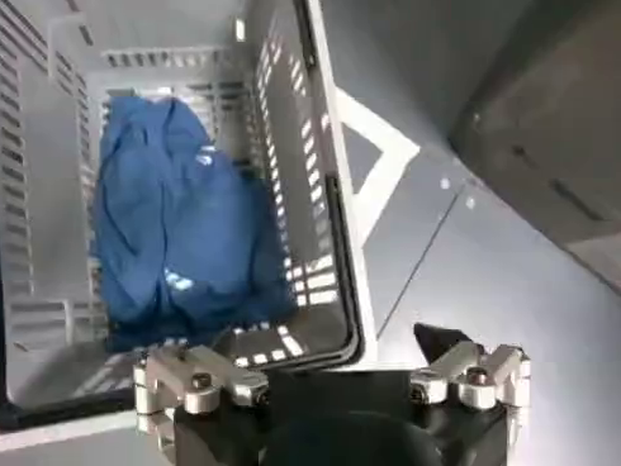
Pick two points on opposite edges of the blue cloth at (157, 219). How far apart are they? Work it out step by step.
True size ≈ 21.4 cm
Opposite edges: (96, 231), (268, 198)
Apparent size = √((268 − 96)² + (231 − 198)²) = 175 px
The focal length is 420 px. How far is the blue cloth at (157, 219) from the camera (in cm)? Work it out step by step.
Depth = focal length × true size ÷ apparent size = 420 × 21.4 ÷ 175 = 51.4 cm
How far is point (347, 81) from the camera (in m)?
0.64
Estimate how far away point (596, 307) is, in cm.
62.3
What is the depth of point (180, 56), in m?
0.58
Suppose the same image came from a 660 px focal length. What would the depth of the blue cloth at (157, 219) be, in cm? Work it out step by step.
Depth = focal length × true size ÷ apparent size = 660 × 21.4 ÷ 175 = 80.7 cm
